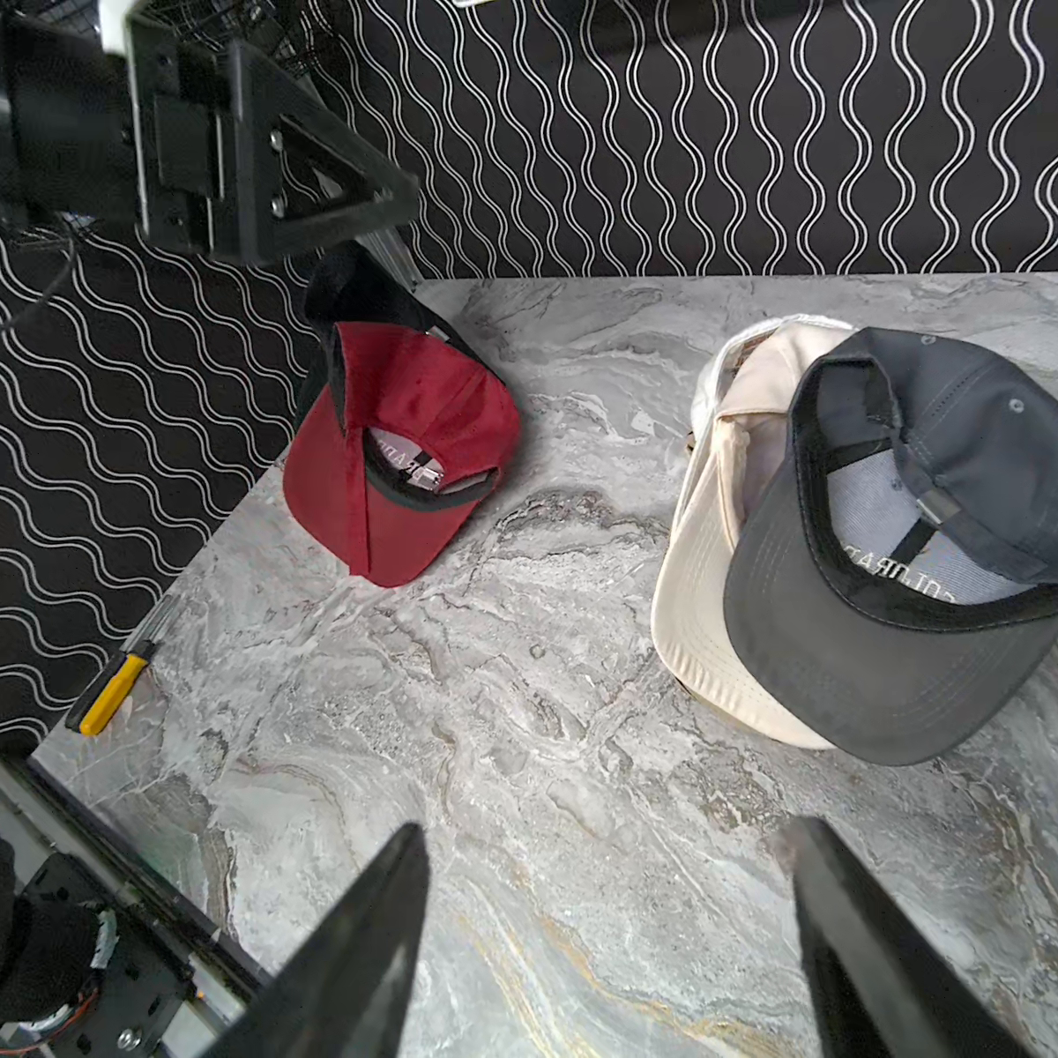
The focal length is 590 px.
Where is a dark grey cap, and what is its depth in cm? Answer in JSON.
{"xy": [969, 512], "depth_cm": 36.7}
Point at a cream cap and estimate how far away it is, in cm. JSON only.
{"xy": [711, 550], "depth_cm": 37.2}
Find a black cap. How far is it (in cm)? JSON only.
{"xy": [353, 293], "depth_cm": 63.3}
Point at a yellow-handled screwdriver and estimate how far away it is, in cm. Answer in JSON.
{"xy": [112, 690], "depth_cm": 56.5}
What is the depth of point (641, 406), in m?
0.60
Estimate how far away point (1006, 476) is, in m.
0.35
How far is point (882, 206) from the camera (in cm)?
58.1
